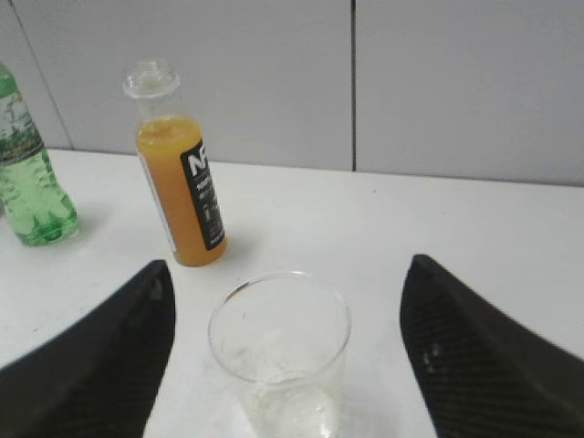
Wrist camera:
To point straight at the cup located at (280, 350), the robot's hand shifts in its camera picture down.
For the fingers to line up with the cup located at (280, 350), the hand should shift 0.4 cm to the left.
The cup located at (280, 350) lies ahead of the gripper tips, along the gripper axis, by 14.4 cm.
